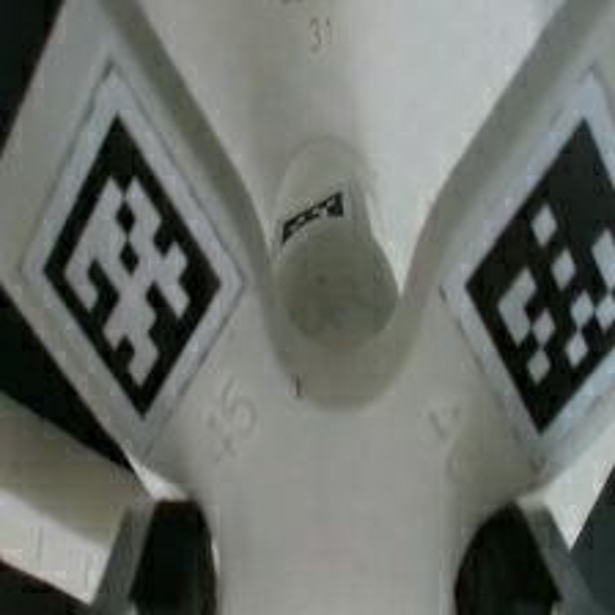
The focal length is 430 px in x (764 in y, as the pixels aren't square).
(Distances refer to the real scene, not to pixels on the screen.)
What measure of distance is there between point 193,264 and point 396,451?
36mm

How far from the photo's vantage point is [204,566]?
74 mm

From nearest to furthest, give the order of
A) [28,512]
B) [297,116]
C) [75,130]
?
[75,130] → [297,116] → [28,512]

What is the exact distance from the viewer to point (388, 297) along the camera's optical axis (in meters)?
0.107

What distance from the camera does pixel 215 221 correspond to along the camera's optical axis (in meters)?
0.061

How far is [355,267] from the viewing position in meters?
0.109

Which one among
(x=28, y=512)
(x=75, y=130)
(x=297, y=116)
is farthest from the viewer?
(x=28, y=512)

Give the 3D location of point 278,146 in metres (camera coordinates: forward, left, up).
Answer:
(0.164, 0.013, 0.033)

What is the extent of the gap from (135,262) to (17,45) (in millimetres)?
145

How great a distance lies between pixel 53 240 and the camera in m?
0.061

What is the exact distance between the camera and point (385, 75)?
0.167 m

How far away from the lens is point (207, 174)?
61mm

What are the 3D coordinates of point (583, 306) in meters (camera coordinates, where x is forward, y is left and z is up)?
(0.063, -0.039, 0.000)

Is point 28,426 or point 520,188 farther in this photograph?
point 28,426

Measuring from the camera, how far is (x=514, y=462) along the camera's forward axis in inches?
2.74

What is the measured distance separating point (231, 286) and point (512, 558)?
0.050m

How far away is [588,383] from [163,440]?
66mm

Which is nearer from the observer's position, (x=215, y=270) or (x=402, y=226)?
(x=215, y=270)

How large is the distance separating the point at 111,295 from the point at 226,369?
0.017m

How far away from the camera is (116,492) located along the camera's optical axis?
19.8cm

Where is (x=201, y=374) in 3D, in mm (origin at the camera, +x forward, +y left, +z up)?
(66, 17, -6)

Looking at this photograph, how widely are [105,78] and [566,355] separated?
6.8 centimetres

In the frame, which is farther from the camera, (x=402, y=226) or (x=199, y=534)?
(x=402, y=226)
